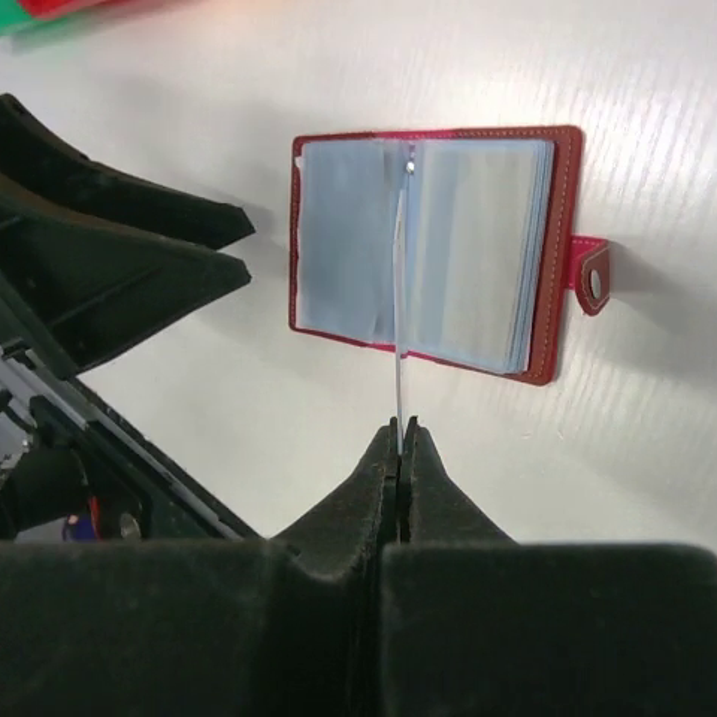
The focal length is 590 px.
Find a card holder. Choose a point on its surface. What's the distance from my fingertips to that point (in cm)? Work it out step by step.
Where the fingertips would meet: at (405, 439), depth ≈ 14.9 cm
Card holder: at (487, 194), depth ≈ 24.2 cm
Ahead = object depth - fingertip depth = 24.2 - 14.9 = 9.3 cm
Right of the fingertips ≈ 3.0 cm
Down from the fingertips ≈ -8.8 cm
Total distance = sqrt(ahead^2 + right^2 + down^2) = sqrt(9.3^2 + 3.0^2 + (-8.8)^2) = 13.2 cm
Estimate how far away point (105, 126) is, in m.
0.418
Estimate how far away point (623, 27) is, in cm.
20.8
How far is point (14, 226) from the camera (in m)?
0.215
